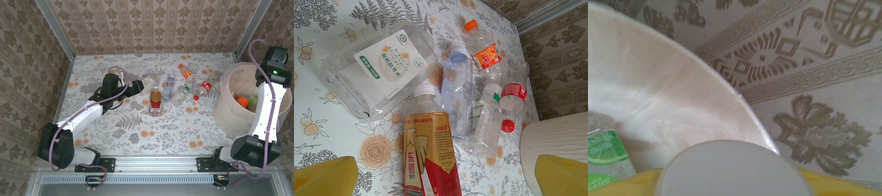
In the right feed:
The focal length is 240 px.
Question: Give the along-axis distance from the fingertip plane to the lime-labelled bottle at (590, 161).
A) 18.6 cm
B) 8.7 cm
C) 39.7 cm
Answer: B

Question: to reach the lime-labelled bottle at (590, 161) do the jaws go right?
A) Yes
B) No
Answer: B

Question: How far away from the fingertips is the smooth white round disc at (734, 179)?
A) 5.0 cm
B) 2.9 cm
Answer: B

